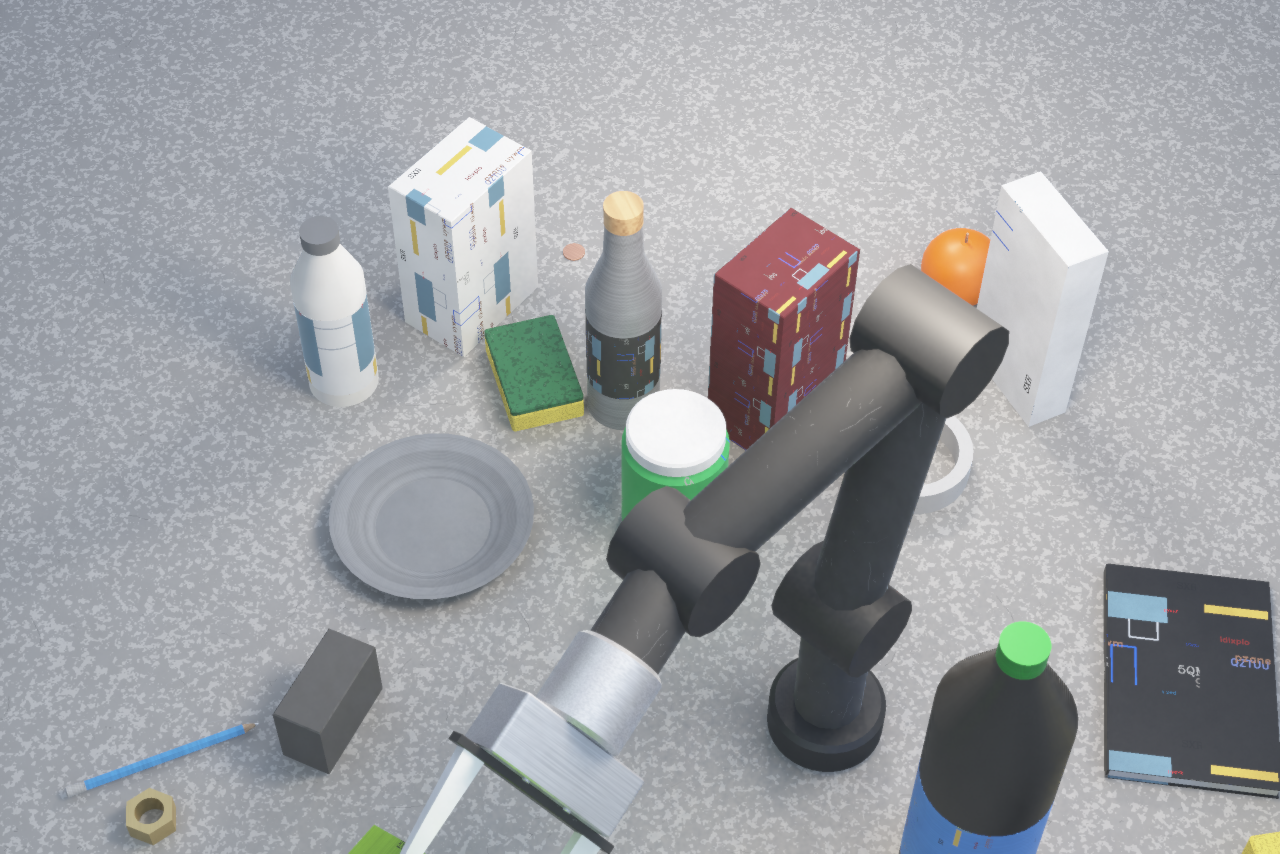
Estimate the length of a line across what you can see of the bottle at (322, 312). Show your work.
Real size ≈ 5.6 cm
Endpoints: (296, 317), (367, 304)
Size in the image = √((367 − 296)² + (317 − 304)²) = 72 px
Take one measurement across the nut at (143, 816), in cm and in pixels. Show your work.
Real size ≈ 3.4 cm
Endpoints: (126, 816), (175, 816)
Size in the image = 175 − 126 = 49 px
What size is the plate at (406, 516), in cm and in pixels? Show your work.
Real size ≈ 15.9 cm
Endpoints: (329, 516), (533, 516)
Size in the image = 533 − 329 = 204 px
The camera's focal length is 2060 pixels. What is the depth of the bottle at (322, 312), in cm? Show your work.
Distance from the camera = focal length × real size ÷ size in the image = 2060 × 5.6 ÷ 72 = 160.2 cm
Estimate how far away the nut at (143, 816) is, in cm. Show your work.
Distance from the camera = focal length × real size ÷ size in the image = 2060 × 3.4 ÷ 49 = 142.9 cm
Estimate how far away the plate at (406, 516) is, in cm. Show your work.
Distance from the camera = focal length × real size ÷ size in the image = 2060 × 15.9 ÷ 204 = 160.6 cm
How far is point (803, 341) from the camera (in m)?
1.572
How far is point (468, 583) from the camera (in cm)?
157.0
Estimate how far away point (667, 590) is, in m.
1.239
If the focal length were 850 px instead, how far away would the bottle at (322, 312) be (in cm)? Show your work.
Distance from the camera = focal length × real size ÷ size in the image = 850 × 5.6 ÷ 72 = 66.1 cm
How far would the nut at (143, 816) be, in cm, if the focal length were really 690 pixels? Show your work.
Distance from the camera = focal length × real size ÷ size in the image = 690 × 3.4 ÷ 49 = 47.9 cm
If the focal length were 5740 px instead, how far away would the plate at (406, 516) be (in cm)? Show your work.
Distance from the camera = focal length × real size ÷ size in the image = 5740 × 15.9 ÷ 204 = 447.4 cm
